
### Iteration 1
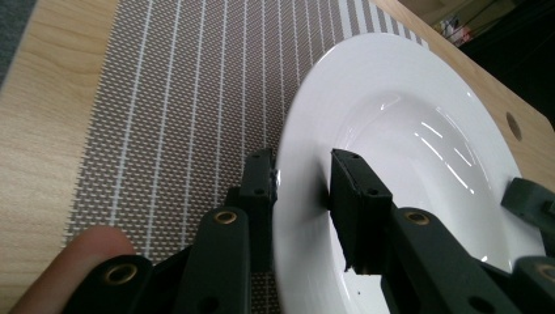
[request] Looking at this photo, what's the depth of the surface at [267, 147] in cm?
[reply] approximately 15 cm
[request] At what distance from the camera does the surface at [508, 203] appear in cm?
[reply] approximately 18 cm
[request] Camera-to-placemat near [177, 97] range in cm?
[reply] approximately 13 cm

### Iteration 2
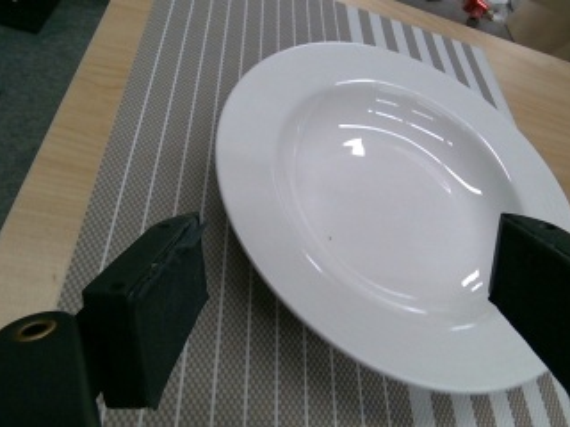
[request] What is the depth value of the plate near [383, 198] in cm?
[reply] approximately 23 cm
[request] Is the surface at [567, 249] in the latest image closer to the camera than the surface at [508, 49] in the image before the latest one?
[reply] yes
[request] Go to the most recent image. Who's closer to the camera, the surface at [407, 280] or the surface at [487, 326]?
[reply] the surface at [487, 326]
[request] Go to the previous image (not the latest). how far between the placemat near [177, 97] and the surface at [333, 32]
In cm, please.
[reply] approximately 14 cm
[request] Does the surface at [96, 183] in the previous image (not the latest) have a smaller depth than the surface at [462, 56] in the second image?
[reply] yes
